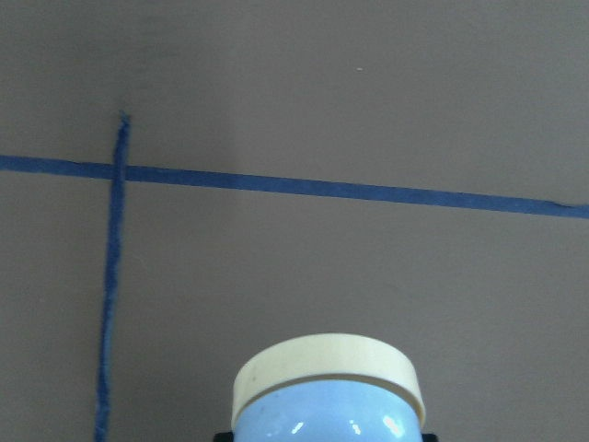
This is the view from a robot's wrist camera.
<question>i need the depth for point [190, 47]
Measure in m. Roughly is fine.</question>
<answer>I'd estimate 0.27 meters.</answer>
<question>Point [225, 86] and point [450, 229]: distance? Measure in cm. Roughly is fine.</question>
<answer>Estimated: 18 centimeters.</answer>
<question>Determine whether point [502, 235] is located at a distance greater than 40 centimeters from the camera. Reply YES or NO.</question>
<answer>NO</answer>
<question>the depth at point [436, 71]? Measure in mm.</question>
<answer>Around 275 millimeters.</answer>
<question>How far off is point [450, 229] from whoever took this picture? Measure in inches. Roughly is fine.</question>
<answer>About 11 inches.</answer>
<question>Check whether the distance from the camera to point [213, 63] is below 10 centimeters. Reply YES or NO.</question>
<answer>NO</answer>
